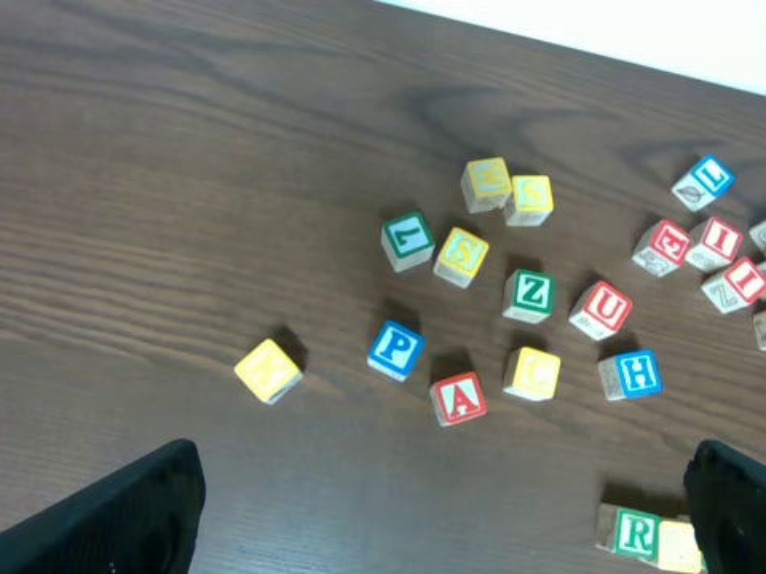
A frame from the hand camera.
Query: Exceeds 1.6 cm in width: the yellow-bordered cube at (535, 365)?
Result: yes
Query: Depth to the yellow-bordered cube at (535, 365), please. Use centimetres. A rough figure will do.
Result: About 36 cm from the camera.
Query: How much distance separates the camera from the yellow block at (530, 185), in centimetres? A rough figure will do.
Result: Somewhere near 40 cm.
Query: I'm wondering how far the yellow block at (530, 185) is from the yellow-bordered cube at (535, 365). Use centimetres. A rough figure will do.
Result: Just about 14 cm.
